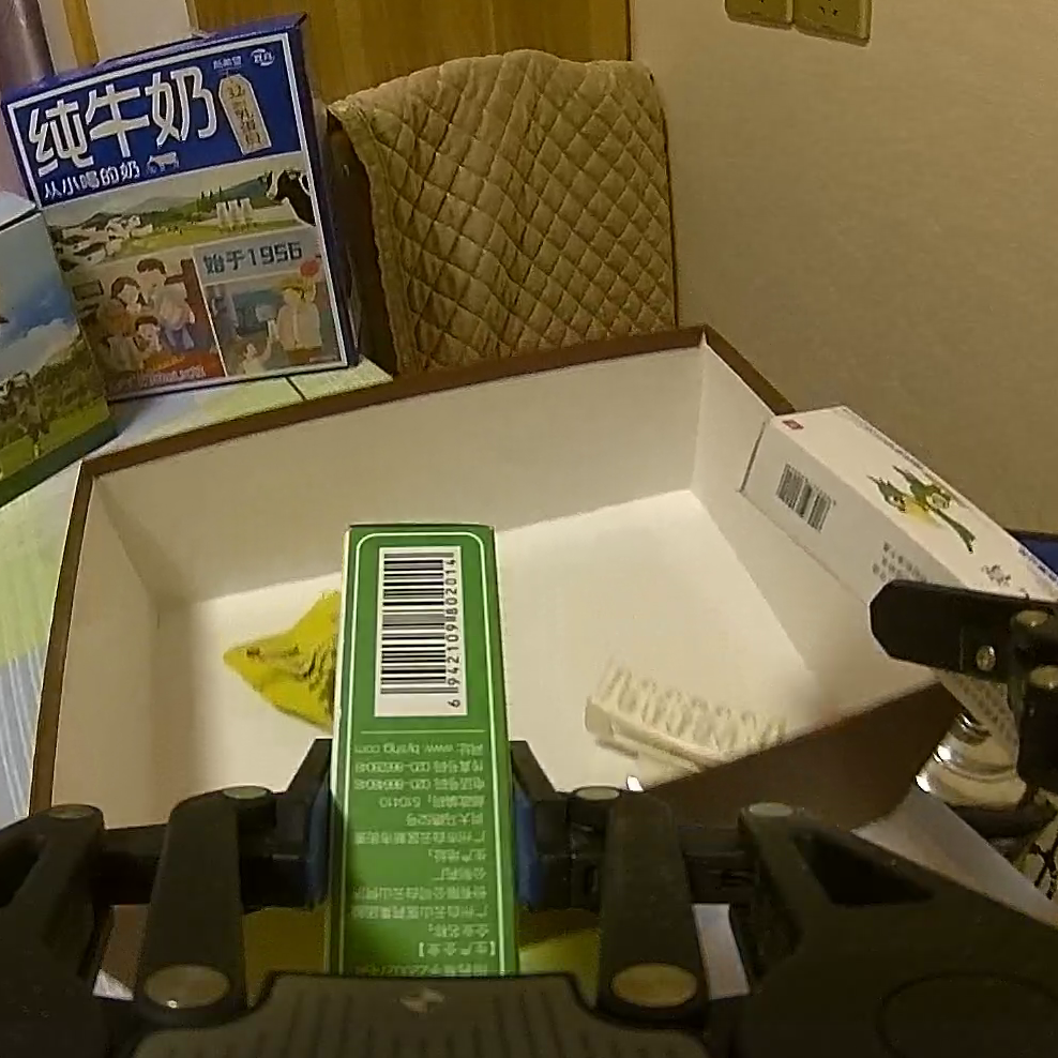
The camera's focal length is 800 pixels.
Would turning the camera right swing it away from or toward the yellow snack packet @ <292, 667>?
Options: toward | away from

away from

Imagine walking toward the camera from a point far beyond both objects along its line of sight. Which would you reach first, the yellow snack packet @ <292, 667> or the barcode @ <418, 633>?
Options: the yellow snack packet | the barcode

the yellow snack packet

